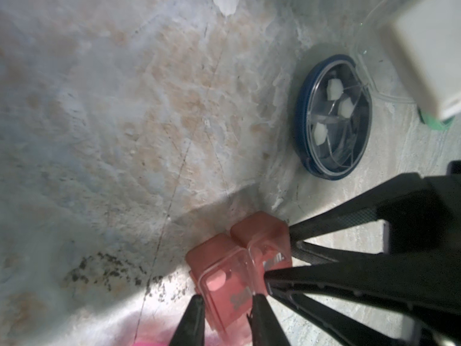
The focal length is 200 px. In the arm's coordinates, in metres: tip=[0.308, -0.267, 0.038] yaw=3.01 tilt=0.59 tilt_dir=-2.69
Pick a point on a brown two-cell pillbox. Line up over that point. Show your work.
Brown two-cell pillbox: pixel (224, 293)
Going straight down, the gripper lands at: (218, 287)
Gap right in the image ≈ 0.003 m
Gap up in the image ≈ -0.004 m
Image right, in the arm's axes = (cos(yaw), sin(yaw)) = (cos(3.01), sin(3.01)) = (-0.991, 0.131)
Image up, in the arm's axes = (-sin(yaw), cos(yaw)) = (-0.131, -0.991)
Move = gap right * image right + gap up * image up = 0.003 * (-0.991, 0.131) + (-0.004) * (-0.131, -0.991) = (-0.002, 0.004) m
Goal = tip + move = (0.308, -0.267) + (-0.002, 0.004) = (0.306, -0.263) m
Length of the move = sqrt((-0.002)^2 + 0.004^2) = 0.004 m
Lined up before the move (within 0.02 m)? 0.004 < 0.02, so yes
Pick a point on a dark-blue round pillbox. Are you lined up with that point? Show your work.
Dark-blue round pillbox: pixel (333, 117)
Going straight down, the gripper lands at: (218, 287)
Gap right in the image ≈ 0.093 m
Gap up in the image ≈ 0.085 m
Image right, in the arm's axes = (cos(yaw), sin(yaw)) = (cos(3.01), sin(3.01)) = (-0.991, 0.131)
Image up, in the arm's axes = (-sin(yaw), cos(yaw)) = (-0.131, -0.991)
Move = gap right * image right + gap up * image up = 0.093 * (-0.991, 0.131) + 0.085 * (-0.131, -0.991) = (-0.103, -0.072) m
Goal = tip + move = (0.308, -0.267) + (-0.103, -0.072) = (0.205, -0.339) m
Length of the move = sqrt((-0.103)^2 + (-0.072)^2) = 0.126 m
Lined up (within 0.02 m)? 0.126 >= 0.02, so no
